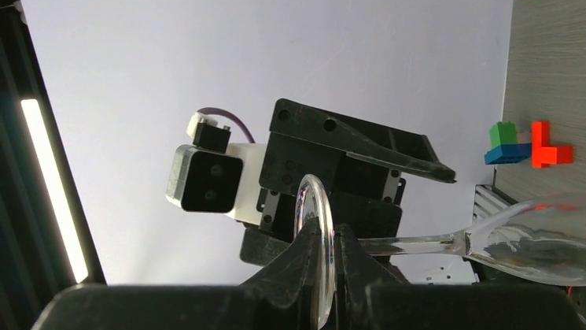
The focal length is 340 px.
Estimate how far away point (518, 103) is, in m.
0.626
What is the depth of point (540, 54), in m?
0.554
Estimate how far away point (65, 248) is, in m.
2.153
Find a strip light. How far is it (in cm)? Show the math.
Location: (50, 193)
Opposite edges: (28, 99), (82, 279)
Size in the image = √((82 - 28)² + (279 - 99)²) = 188 px
Physical size ≈ 118.8 cm
Distance from the camera = focal length × physical size / size in the image = 340 × 118.8 / 188 = 214.9 cm
